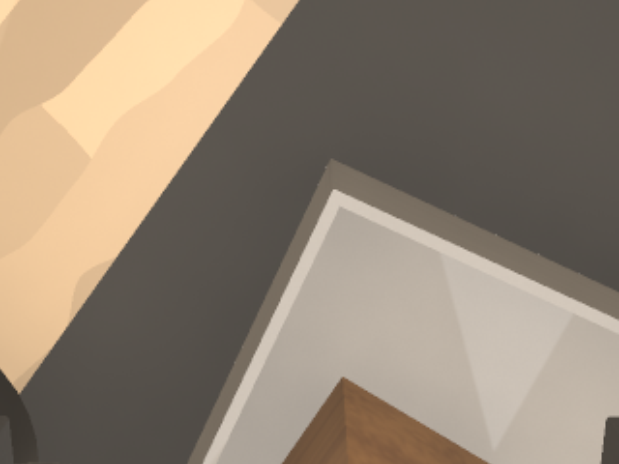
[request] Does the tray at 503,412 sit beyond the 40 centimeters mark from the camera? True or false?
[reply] False
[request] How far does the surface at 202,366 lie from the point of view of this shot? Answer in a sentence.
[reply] The camera's distance to the surface at 202,366 comes out to 22.3 centimeters.
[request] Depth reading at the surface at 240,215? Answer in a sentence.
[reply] From the viewpoint of this photo, the surface at 240,215 is 21.3 centimeters away.
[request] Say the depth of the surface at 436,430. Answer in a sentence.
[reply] The distance from the camera to the surface at 436,430 is 22.3 centimeters.
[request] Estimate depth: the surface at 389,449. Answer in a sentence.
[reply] Measured from the camera, the surface at 389,449 is 19.3 centimeters away.
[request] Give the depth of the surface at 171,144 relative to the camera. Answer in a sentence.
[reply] Along the camera's viewing axis, the surface at 171,144 is 20.9 centimeters out.
